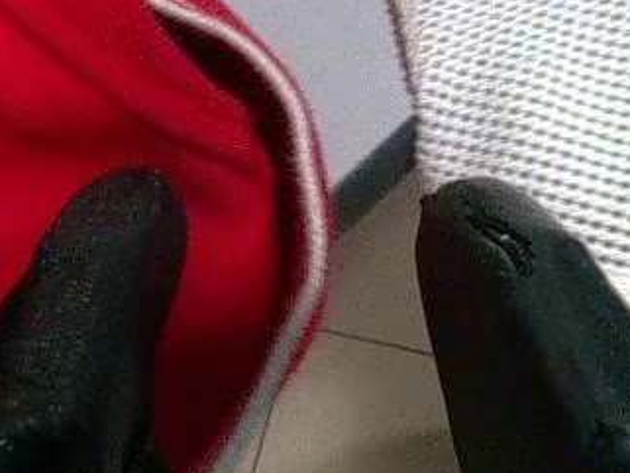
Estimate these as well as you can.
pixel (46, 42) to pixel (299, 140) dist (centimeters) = 4.1
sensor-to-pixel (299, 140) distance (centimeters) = 11.8
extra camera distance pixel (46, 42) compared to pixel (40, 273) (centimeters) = 4.1
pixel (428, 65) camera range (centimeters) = 14.5
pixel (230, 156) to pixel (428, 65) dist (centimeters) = 4.8
